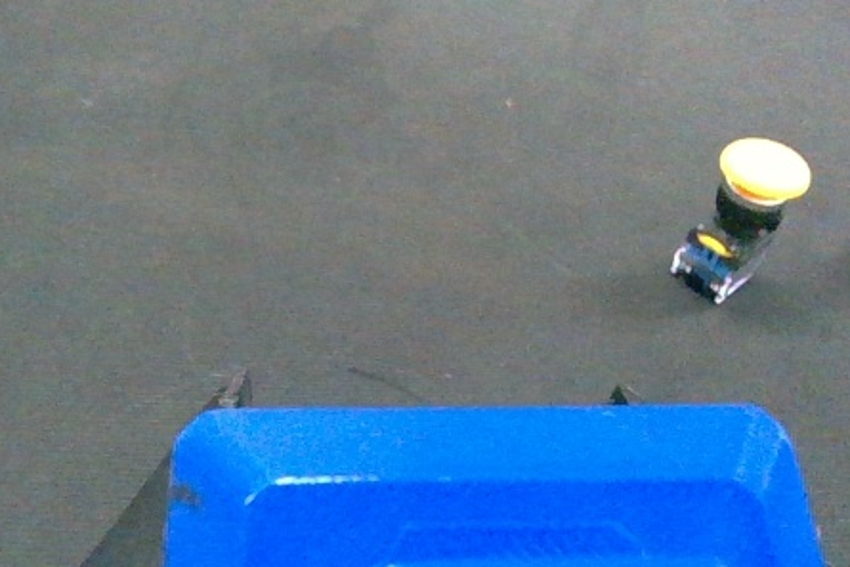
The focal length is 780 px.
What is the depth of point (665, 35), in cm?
61.1
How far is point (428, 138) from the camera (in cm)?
49.8
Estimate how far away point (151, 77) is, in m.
0.546
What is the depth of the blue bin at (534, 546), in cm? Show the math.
Physical size ≈ 5.2 cm
Endpoints: (163, 546), (820, 546)
Size in the image = 820 − 163 = 657 px
Distance = focal length × physical size ÷ size in the image = 780 × 5.2 ÷ 657 = 6.2 cm
